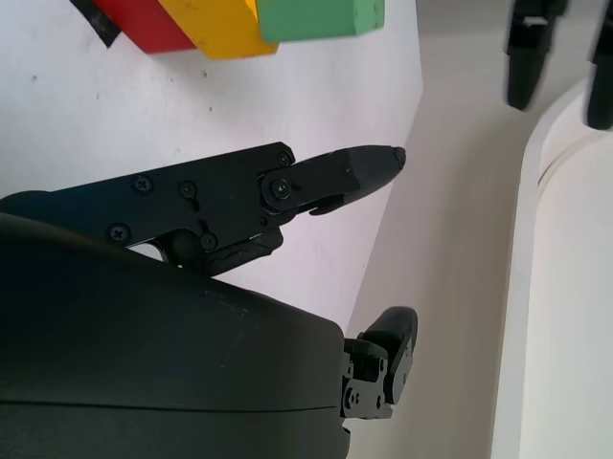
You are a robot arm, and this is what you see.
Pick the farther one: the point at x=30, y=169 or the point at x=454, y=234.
point at x=454, y=234
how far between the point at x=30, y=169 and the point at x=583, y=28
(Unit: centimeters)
164.3
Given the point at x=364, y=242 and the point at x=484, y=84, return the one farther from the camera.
point at x=484, y=84
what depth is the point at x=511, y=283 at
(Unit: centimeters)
65.2
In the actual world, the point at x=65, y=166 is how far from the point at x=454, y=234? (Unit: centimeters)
95.5
